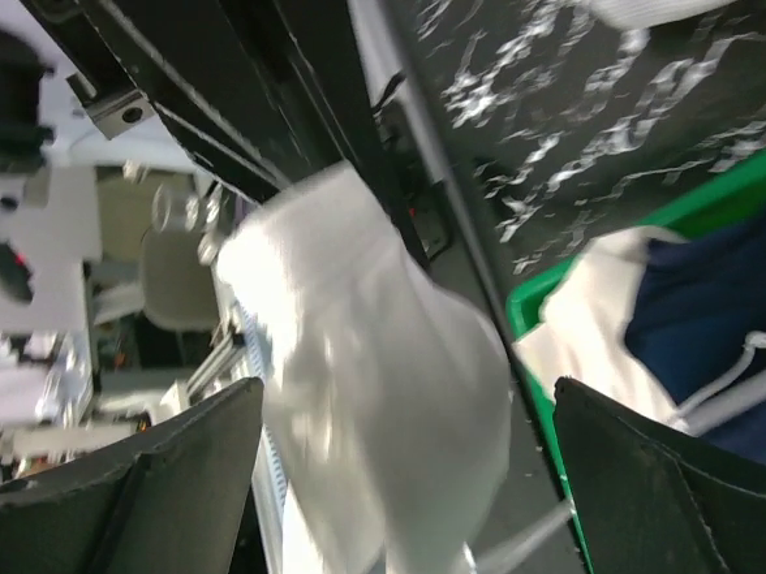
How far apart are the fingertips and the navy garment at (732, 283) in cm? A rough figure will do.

21

